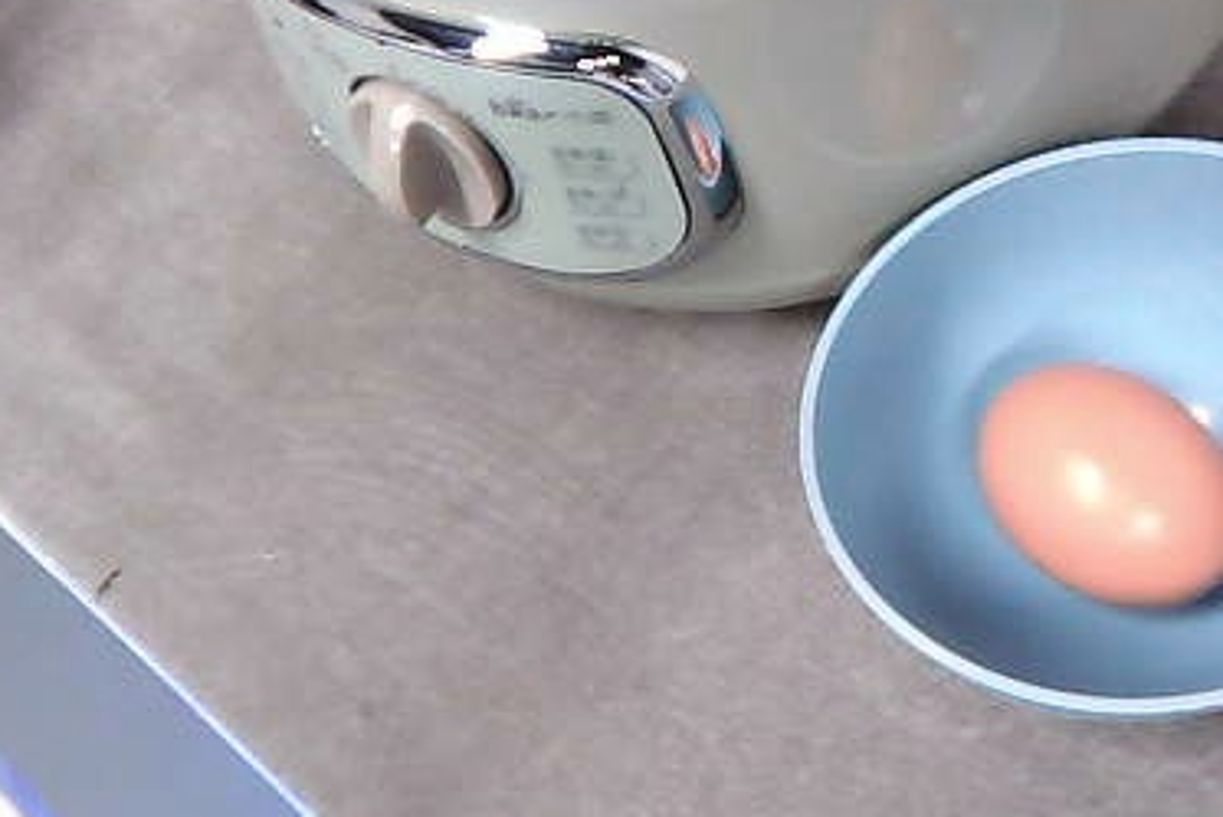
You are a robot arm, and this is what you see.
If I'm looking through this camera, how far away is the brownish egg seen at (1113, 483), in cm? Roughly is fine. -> 30
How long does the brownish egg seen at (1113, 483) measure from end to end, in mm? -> 59
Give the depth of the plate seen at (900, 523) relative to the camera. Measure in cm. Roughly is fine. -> 32
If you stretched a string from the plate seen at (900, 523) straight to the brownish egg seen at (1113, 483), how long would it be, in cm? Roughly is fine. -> 4
